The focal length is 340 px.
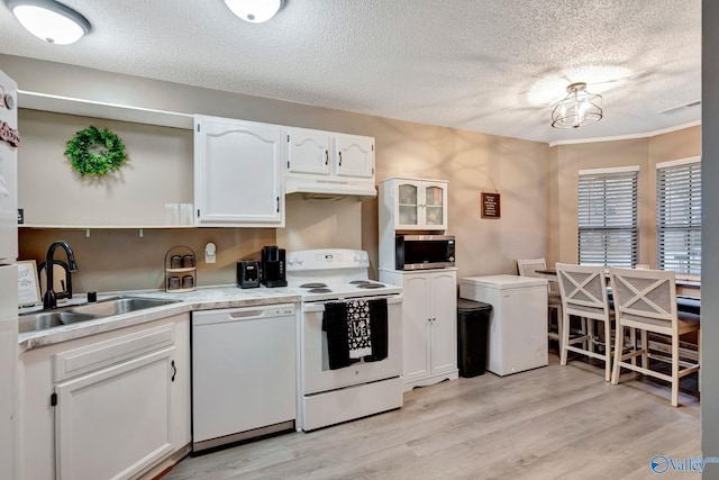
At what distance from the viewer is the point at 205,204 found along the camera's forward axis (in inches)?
95.3

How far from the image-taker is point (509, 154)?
416 cm

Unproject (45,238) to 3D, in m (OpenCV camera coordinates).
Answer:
(-2.07, -0.01, 2.24)

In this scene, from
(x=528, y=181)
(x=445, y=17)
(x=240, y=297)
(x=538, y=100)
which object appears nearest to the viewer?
(x=445, y=17)

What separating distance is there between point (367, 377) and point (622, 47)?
279 cm

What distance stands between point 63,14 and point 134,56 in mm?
503

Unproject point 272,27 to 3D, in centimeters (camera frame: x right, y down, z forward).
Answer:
(-50, -122, 195)

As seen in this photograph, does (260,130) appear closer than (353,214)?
Yes

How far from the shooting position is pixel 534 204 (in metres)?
4.33

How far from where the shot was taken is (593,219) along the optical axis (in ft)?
14.0

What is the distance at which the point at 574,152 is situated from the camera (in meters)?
4.29

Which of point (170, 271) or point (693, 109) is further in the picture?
point (693, 109)

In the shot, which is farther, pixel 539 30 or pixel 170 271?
pixel 170 271

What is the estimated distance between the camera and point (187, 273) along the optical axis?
102 inches

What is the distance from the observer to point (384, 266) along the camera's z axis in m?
3.24

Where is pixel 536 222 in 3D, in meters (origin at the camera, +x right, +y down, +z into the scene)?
(2.27, -0.23, 4.35)

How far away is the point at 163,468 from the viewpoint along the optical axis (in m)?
1.95

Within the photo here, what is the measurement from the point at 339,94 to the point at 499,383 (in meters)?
2.93

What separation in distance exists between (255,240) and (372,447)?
1787 mm

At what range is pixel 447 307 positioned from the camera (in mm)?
3189

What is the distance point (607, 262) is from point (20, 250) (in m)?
5.63

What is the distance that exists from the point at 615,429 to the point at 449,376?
49.0 inches

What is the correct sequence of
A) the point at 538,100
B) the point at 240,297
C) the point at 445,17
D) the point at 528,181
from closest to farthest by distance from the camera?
the point at 445,17
the point at 240,297
the point at 538,100
the point at 528,181
